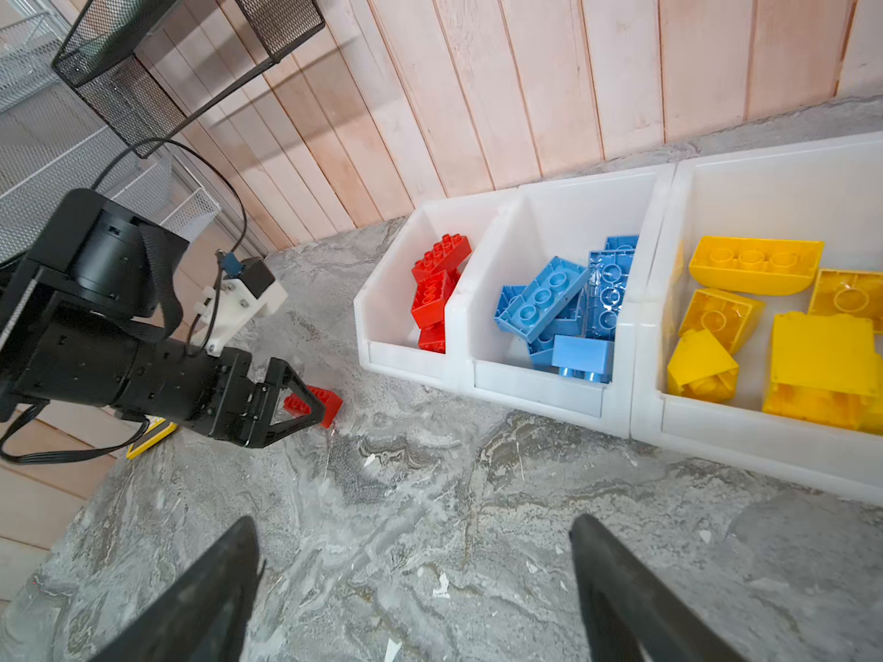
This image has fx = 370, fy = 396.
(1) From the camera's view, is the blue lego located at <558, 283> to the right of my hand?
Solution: Yes
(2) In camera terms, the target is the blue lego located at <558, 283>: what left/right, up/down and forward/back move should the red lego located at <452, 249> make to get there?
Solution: Right by 6.7cm, down by 4.7cm, back by 12.2cm
